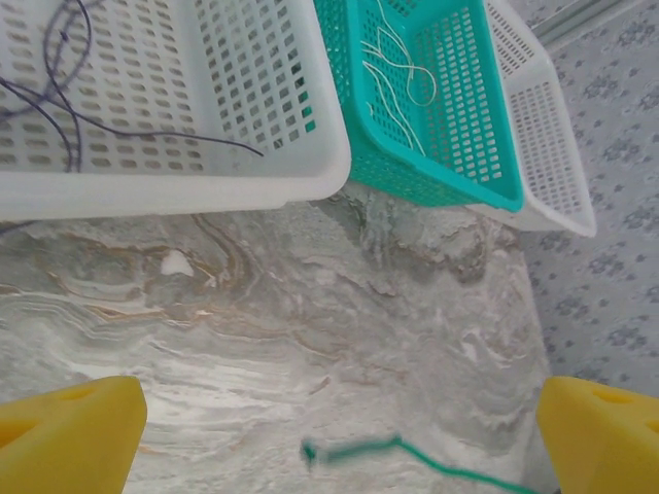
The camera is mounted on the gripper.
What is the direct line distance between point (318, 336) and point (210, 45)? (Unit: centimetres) Approximately 24.2 cm.
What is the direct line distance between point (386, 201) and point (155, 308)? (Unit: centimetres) Approximately 27.4 cm.
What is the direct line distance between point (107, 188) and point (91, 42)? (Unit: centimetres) Approximately 17.3 cm.
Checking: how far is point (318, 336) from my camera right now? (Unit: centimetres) Looks like 33.6 cm.
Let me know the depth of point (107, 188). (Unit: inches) Roughly 6.0 in.
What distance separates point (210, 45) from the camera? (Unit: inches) Estimated at 11.9 in.
